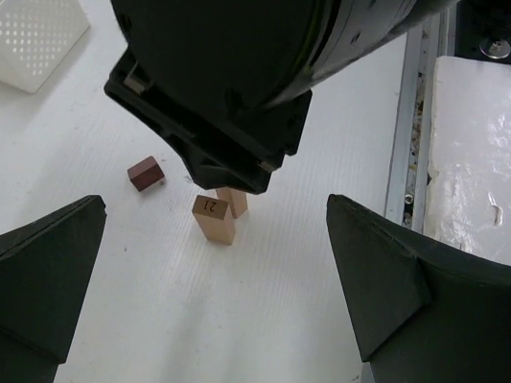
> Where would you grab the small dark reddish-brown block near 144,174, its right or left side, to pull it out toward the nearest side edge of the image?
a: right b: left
b
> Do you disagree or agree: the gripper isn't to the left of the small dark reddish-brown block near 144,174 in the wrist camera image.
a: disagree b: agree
b
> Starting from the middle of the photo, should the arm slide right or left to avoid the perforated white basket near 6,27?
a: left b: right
b
